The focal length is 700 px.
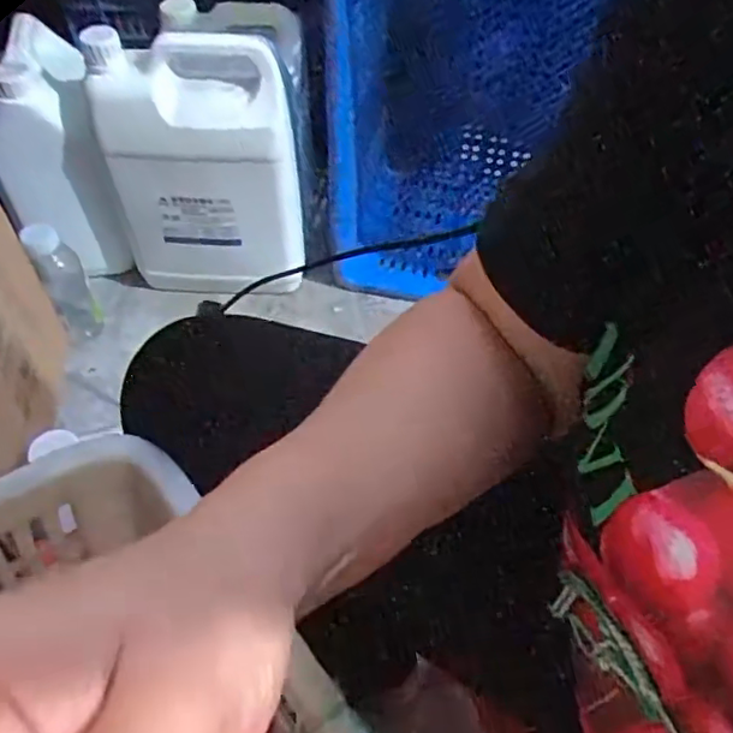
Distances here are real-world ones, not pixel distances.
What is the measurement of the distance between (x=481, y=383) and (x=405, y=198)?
101.4 centimetres

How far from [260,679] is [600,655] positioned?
122 millimetres

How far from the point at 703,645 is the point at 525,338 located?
0.461 ft

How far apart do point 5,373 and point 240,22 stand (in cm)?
62.9

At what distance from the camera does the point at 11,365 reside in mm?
637

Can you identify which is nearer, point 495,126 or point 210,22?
point 210,22

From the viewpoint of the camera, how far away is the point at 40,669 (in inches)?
4.43

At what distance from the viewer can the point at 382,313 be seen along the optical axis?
1026 millimetres

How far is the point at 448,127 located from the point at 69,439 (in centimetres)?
76.0

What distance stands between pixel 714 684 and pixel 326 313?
928 mm

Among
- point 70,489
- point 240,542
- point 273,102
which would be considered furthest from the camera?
point 273,102

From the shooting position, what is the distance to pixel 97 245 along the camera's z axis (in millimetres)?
1023

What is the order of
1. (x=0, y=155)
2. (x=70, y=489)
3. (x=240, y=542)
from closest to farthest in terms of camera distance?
(x=240, y=542) → (x=70, y=489) → (x=0, y=155)

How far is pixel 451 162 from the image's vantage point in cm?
115.1

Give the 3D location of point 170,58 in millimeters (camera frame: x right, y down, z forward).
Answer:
(-231, -363, 829)

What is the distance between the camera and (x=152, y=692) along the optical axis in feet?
0.376

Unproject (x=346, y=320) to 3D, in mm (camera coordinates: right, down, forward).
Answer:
(-31, -71, 1086)

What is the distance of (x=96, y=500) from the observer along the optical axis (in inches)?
16.39

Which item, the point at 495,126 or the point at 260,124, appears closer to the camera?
the point at 260,124

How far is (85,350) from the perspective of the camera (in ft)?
3.300

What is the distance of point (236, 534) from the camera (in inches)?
6.97

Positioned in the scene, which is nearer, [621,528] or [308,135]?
[621,528]

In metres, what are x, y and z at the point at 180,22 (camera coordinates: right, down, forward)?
(-0.258, -0.479, 0.980)
